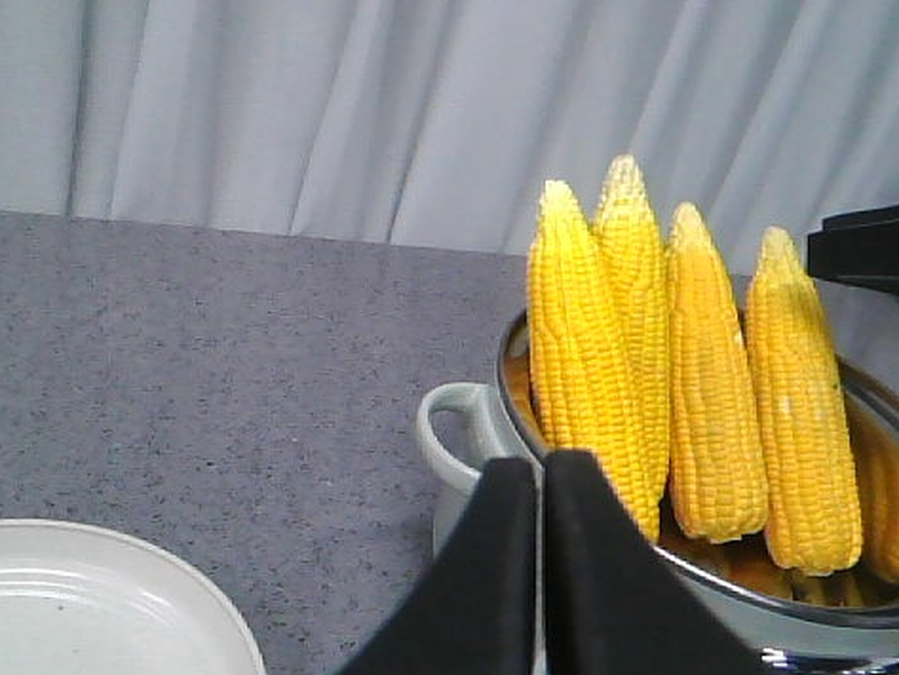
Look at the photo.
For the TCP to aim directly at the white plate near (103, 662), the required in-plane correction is 17 centimeters to the left and 21 centimeters down.
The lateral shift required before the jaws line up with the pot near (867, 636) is 12 centimeters to the right.
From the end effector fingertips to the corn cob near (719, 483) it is 36 centimeters.
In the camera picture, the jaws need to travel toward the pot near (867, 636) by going down.
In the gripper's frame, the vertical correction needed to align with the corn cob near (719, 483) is 19 centimeters down.
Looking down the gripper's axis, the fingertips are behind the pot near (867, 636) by 17 centimeters.
